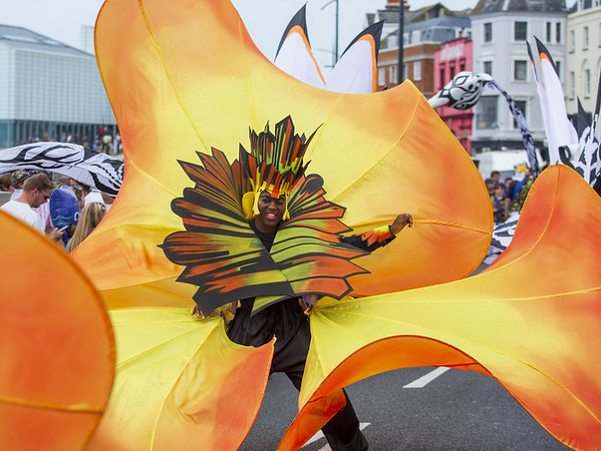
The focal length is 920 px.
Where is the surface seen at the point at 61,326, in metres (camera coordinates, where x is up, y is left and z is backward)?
(-0.34, 0.81, -3.07)

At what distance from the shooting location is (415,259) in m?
6.24

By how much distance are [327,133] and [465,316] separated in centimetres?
174

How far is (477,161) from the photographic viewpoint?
135ft

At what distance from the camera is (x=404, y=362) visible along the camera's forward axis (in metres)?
5.24

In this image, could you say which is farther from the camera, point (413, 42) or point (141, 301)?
point (413, 42)

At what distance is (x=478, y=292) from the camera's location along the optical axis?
221 inches

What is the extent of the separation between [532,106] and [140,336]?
60.8 meters

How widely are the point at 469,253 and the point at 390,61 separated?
235 ft

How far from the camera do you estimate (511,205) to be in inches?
768

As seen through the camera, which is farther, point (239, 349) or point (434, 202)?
point (434, 202)

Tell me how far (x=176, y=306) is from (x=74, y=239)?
226 centimetres

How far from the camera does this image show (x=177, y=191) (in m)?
6.17

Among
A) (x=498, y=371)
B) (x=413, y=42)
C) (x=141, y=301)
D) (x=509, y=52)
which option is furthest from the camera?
(x=413, y=42)

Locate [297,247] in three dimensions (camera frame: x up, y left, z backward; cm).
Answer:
(-14, 2, -576)

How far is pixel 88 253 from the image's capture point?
6086mm

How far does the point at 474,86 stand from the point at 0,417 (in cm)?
974

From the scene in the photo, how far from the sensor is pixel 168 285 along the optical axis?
6.03 m

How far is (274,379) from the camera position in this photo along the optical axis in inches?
353

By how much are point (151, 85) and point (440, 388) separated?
12.7ft

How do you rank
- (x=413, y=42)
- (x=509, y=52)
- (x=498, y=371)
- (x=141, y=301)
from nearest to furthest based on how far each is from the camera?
1. (x=498, y=371)
2. (x=141, y=301)
3. (x=509, y=52)
4. (x=413, y=42)

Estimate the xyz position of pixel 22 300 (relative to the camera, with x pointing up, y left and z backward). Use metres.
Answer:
(-0.25, 0.93, -3.05)
